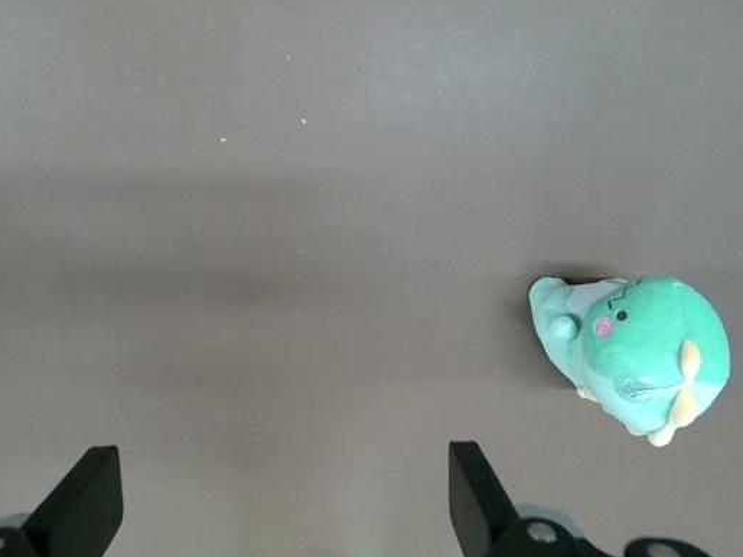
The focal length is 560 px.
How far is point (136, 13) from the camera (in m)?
0.537
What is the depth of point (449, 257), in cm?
57.5
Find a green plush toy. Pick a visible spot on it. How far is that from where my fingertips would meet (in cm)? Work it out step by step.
Where the fingertips would meet: pixel (285, 453), depth ~ 16.4 cm
Green plush toy: pixel (636, 352), depth ~ 41.9 cm
Forward = object depth - fingertip depth = 41.9 - 16.4 = 25.5 cm
Right of the fingertips ~ 24.8 cm
Down from the fingertips ~ 1.8 cm
Straight-line distance = sqrt(forward**2 + right**2 + down**2) = sqrt(25.5**2 + 24.8**2 + 1.8**2) = 35.6 cm
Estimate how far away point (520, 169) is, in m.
0.552
